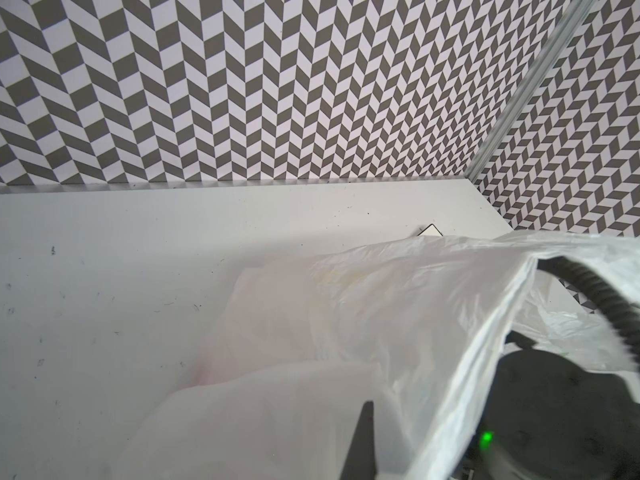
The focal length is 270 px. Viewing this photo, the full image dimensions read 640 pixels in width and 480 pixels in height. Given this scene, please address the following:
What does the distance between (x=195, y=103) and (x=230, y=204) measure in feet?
0.46

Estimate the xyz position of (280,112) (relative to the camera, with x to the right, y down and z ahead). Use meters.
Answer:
(-0.061, -0.201, 0.490)

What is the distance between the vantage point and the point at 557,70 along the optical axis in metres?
0.57

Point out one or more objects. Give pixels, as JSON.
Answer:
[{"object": "film", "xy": [373, 311]}]

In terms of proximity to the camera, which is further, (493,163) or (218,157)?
(493,163)

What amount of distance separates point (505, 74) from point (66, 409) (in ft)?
2.95

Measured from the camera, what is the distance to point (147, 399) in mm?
296

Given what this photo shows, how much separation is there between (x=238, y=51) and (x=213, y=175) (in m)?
0.19

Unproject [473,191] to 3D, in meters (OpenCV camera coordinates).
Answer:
(0.441, -0.131, 0.713)

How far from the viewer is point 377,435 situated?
0.07 metres

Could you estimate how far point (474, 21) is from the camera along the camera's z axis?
1.611 ft

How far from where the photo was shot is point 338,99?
50.8 cm

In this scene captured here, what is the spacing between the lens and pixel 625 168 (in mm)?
470

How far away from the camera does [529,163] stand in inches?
25.38

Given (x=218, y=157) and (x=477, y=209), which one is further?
(x=477, y=209)

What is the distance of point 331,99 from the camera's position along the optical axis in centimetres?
50.3

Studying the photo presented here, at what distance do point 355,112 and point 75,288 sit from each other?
0.48m

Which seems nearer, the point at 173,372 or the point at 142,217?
the point at 173,372
